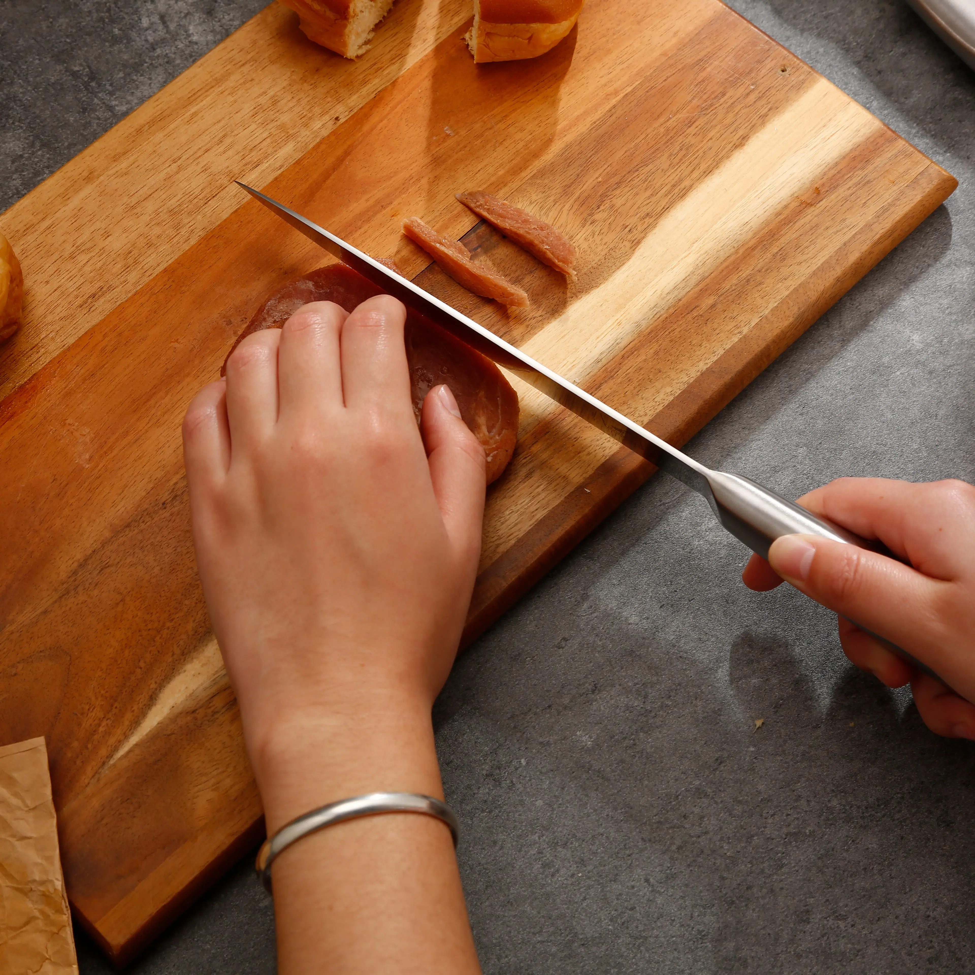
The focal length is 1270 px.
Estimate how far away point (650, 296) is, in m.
0.522
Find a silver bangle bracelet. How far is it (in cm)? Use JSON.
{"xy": [348, 812], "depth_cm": 39.8}
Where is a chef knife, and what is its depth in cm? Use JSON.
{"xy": [714, 487], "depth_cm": 44.8}
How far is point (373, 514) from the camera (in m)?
0.428
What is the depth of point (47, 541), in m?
0.502
